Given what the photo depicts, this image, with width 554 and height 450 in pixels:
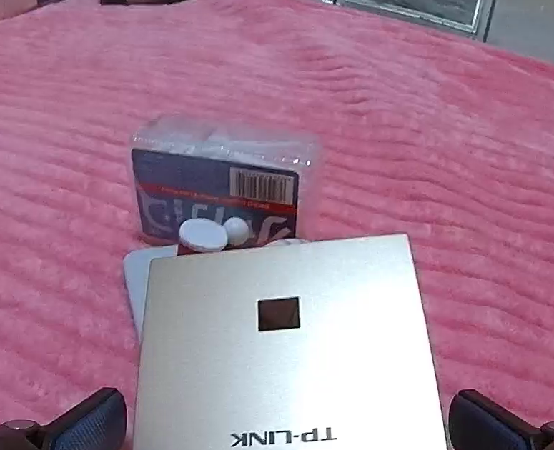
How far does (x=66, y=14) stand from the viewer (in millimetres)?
567

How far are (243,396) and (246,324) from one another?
0.065 ft

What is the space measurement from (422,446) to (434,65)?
433 mm

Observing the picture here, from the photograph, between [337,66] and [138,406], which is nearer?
[138,406]

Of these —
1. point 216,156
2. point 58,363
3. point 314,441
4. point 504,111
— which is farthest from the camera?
point 504,111

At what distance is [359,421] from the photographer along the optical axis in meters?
0.119

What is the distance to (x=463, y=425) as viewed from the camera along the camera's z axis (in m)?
0.112

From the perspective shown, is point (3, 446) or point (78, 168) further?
point (78, 168)

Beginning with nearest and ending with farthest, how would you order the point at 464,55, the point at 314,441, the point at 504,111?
the point at 314,441 → the point at 504,111 → the point at 464,55

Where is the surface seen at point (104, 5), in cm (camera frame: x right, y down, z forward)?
(-22.2, -28.6, 62.5)

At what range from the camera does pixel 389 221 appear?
0.274m

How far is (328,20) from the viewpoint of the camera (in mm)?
545

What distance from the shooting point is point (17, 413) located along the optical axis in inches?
6.42

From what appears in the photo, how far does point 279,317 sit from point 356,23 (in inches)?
19.48

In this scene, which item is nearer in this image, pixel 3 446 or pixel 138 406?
pixel 3 446

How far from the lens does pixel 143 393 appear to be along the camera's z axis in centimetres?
13.0

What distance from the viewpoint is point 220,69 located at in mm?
428

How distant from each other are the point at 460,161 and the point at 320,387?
24.4 cm

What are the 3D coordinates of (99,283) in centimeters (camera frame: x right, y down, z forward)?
(-7.7, 2.4, 22.3)

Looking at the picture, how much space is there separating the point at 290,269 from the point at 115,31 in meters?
0.456

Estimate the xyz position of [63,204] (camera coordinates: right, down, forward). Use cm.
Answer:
(-11.2, -1.2, 26.6)

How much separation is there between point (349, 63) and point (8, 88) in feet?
0.930

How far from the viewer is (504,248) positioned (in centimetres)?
26.2
